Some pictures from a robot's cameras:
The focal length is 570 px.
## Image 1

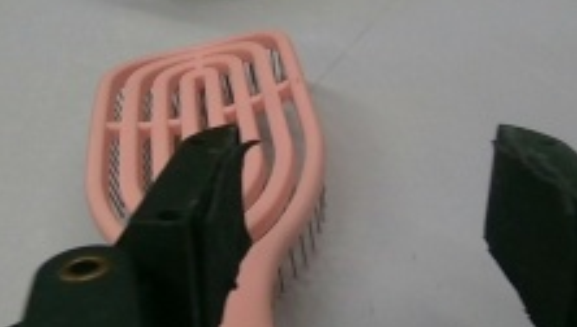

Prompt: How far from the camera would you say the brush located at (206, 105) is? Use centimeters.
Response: 19.8 centimetres

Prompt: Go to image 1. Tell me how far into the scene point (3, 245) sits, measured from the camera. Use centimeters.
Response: 20.9 centimetres

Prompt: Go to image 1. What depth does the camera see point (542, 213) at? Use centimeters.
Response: 8.2 centimetres

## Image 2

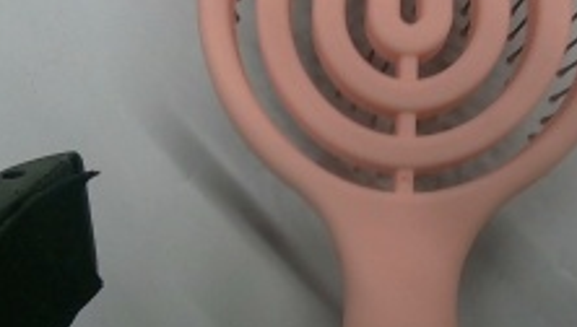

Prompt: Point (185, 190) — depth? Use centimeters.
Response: 12.7 centimetres

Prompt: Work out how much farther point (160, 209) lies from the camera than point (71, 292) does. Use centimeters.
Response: 4.2 centimetres

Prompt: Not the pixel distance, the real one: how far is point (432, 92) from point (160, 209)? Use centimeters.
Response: 6.6 centimetres

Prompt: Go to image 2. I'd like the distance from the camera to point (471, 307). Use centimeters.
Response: 11.9 centimetres

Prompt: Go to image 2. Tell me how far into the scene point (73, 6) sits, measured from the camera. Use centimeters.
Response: 13.5 centimetres

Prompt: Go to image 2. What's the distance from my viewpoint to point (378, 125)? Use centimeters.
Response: 10.0 centimetres

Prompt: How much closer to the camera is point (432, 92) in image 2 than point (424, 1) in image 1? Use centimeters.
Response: 18.4 centimetres

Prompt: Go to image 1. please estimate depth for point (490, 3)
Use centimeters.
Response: 26.8 centimetres

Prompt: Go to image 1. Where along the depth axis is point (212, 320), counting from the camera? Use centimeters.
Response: 8.2 centimetres

